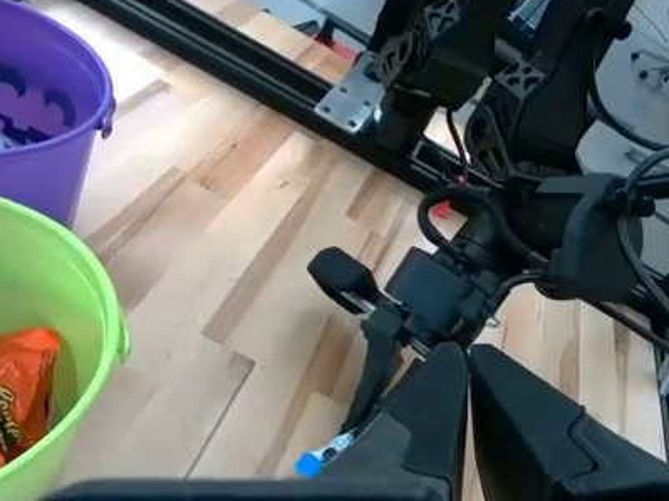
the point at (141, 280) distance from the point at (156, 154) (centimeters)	13.5
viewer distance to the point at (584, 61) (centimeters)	33.4
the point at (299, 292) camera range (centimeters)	44.0
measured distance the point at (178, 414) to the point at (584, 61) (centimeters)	33.9
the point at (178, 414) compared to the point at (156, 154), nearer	point at (178, 414)
